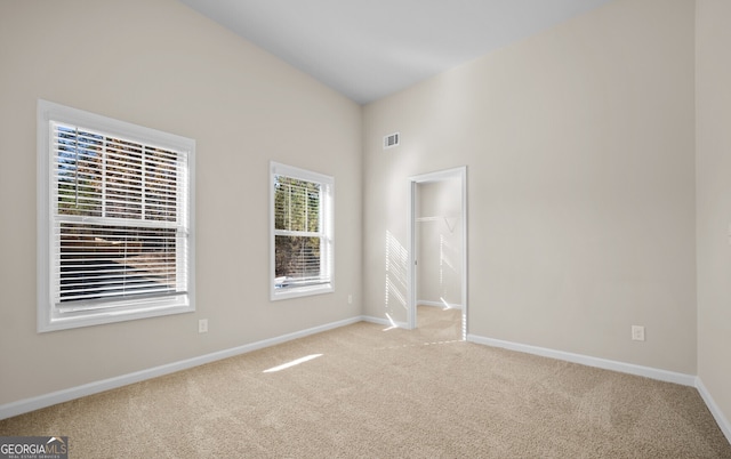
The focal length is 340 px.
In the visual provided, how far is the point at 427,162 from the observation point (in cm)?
443

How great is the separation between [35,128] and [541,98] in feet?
14.1

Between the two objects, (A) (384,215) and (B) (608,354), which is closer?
(B) (608,354)

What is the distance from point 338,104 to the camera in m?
4.84

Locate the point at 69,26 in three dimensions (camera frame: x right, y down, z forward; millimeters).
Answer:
(-2173, -1486, 2496)

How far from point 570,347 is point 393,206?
266 cm

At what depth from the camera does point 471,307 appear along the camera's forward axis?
156 inches

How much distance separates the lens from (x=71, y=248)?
2.52 meters

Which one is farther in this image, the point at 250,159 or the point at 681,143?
the point at 250,159

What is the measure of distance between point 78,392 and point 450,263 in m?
5.23

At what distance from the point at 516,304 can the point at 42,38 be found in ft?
15.1

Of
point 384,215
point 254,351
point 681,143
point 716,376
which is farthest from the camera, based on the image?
point 384,215

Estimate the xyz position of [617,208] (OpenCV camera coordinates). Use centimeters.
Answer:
(226, -19, 305)

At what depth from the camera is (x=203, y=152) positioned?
3303 millimetres

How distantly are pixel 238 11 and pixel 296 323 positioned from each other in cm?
337

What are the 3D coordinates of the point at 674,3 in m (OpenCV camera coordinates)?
(2.55, -1.86, 2.80)

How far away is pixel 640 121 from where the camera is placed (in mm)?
2941

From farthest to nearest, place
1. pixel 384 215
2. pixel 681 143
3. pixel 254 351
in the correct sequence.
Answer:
1. pixel 384 215
2. pixel 254 351
3. pixel 681 143

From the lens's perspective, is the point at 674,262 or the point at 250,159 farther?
the point at 250,159

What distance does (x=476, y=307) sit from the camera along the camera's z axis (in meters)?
3.93

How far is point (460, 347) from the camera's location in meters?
3.75

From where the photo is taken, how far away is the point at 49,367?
7.80 feet

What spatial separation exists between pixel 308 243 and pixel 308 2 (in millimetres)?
2646
